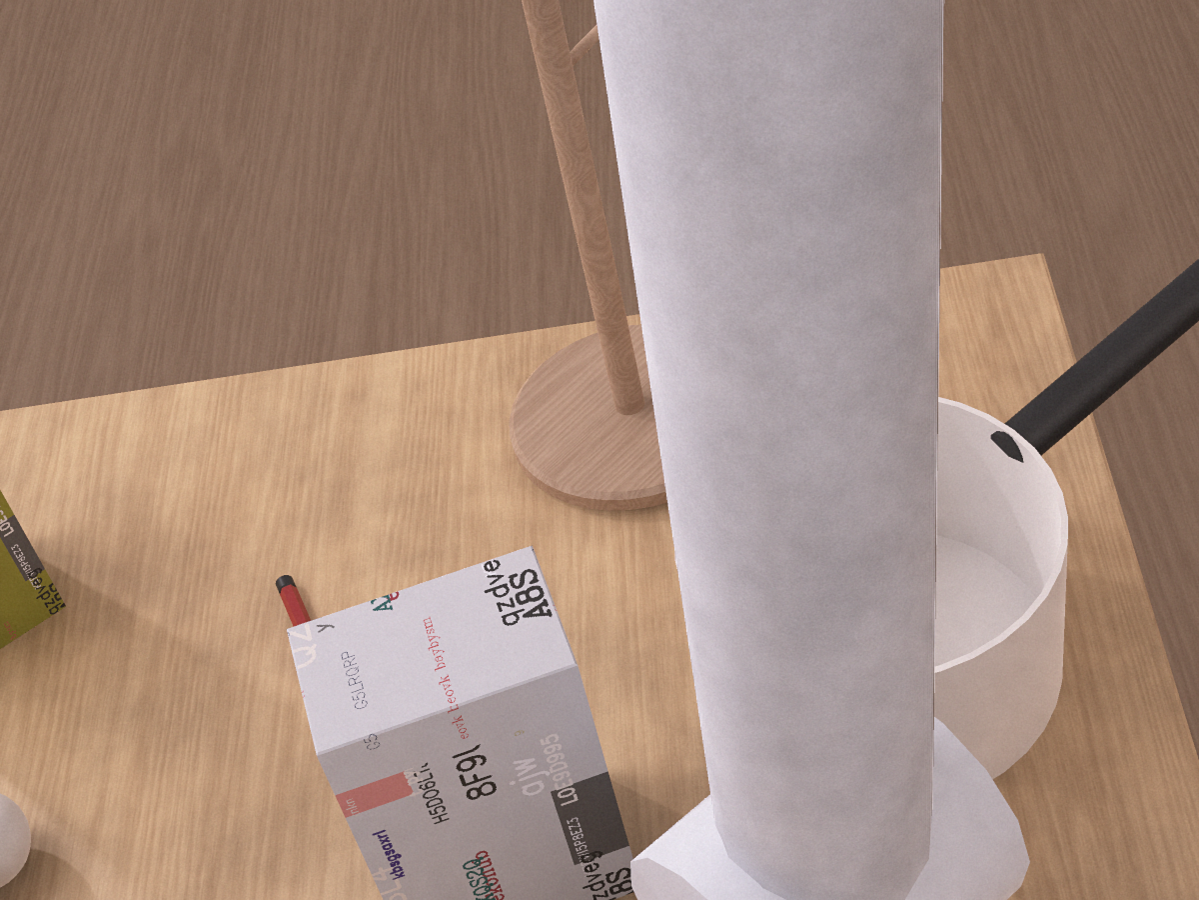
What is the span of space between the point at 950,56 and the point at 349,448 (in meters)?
1.44

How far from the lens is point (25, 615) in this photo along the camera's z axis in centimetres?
101.5

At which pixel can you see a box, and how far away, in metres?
[465,740], 0.748 metres

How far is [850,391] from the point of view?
479 millimetres

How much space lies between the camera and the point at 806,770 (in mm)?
605

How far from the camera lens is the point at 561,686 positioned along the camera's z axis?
74.4cm

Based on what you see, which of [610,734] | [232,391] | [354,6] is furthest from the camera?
[354,6]

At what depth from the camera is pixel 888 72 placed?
41.4 centimetres

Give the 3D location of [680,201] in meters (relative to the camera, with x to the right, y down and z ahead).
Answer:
(0.018, -0.056, 0.440)

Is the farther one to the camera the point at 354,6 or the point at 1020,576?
the point at 354,6

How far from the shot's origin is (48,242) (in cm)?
237.4

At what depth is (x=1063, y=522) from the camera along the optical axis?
0.83 metres

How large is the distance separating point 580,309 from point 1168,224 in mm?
629

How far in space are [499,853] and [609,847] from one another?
50 millimetres

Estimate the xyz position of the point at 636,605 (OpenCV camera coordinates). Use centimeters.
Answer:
(1.9, 7.7, 96.4)

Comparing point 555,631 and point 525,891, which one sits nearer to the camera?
point 555,631

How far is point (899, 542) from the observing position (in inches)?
21.03

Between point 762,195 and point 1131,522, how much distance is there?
1.43 m
